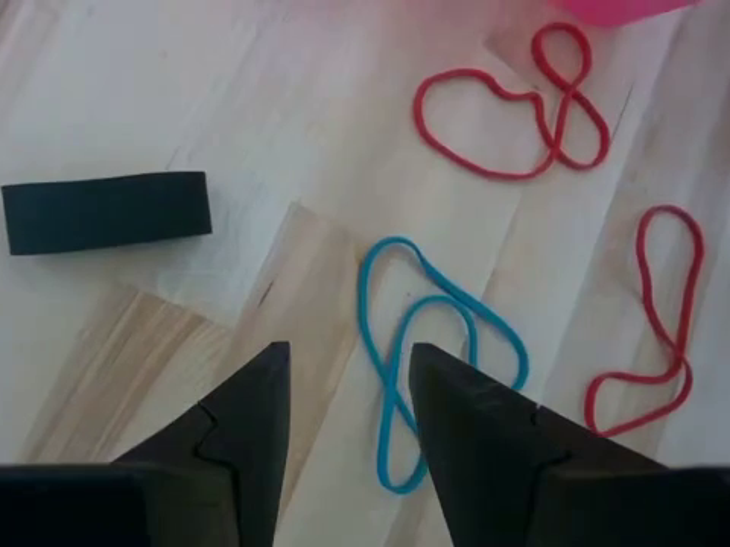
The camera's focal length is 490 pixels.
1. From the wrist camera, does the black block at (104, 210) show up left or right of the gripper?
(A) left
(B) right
(A)
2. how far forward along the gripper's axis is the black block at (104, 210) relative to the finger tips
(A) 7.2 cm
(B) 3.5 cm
(B)
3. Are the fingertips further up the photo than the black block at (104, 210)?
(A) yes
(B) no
(B)
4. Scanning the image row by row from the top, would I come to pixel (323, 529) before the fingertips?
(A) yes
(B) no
(B)
